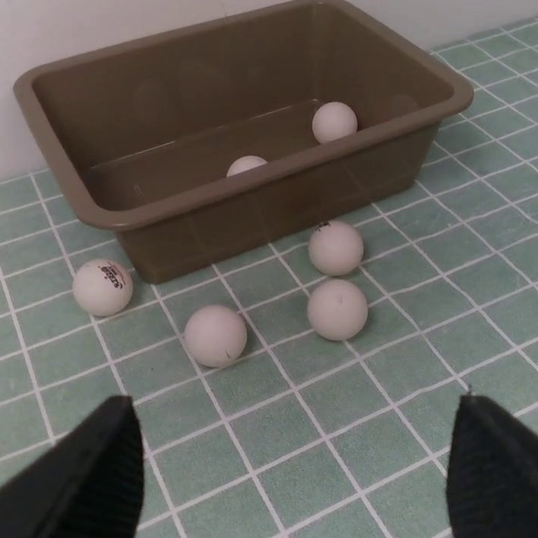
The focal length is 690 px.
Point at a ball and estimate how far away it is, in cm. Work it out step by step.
Position in the image: (337, 300)
Opposite edges: (316, 288), (359, 331)
Apparent span = √((359 − 316)² + (331 − 288)²) = 61 px
Real span ≈ 3.9 cm
Depth = focal length × real span ÷ apparent span = 690 × 3.9 ÷ 61 = 44.1 cm
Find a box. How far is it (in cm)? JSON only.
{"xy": [152, 108], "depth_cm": 61.7}
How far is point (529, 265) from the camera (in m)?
0.513
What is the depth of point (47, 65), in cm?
56.0
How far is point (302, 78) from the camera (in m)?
0.667
